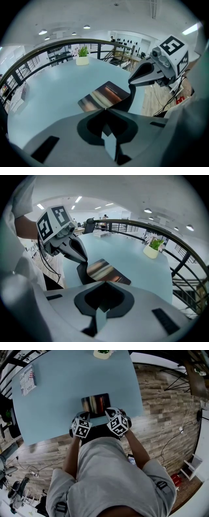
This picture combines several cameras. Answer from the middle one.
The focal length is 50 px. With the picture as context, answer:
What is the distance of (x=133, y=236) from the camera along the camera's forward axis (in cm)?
69.7

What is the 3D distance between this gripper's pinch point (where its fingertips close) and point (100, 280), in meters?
0.095

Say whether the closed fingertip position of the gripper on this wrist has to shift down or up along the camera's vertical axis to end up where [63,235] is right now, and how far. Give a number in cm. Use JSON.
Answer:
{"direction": "up", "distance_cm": 11.0}

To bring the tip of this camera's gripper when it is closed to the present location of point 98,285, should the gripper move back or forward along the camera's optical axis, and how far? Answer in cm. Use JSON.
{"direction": "back", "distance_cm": 1.9}

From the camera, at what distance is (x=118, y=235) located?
2.483 ft

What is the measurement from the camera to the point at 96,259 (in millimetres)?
289

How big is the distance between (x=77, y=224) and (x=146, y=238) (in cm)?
207.8

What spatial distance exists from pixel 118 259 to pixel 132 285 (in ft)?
0.540

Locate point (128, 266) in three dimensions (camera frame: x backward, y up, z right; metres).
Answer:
(-0.251, -0.052, 0.121)

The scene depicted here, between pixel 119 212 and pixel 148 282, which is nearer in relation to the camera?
pixel 148 282

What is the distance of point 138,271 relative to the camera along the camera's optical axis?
22.3 cm

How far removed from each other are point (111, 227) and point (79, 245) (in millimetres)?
997

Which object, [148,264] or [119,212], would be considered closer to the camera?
[148,264]

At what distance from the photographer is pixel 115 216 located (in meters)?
4.472

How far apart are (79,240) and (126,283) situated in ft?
0.835

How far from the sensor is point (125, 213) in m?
3.814

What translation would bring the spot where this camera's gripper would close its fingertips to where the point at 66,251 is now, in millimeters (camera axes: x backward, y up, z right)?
(-5, 69, -101)

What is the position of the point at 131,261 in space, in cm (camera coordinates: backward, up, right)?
(-28.5, -2.5, 15.7)

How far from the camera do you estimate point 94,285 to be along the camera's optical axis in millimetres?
82

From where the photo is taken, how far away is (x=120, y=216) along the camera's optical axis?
4227 mm

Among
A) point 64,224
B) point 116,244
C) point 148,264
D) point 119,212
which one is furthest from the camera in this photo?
point 119,212

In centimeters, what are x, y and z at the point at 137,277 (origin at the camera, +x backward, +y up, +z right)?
(-19.7, -9.6, 14.3)

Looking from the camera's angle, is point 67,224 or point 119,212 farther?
point 119,212

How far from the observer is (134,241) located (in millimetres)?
573

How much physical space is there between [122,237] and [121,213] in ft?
18.277

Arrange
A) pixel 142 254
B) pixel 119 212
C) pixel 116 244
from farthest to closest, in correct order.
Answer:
pixel 119 212
pixel 116 244
pixel 142 254

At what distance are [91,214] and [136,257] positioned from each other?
7130 millimetres
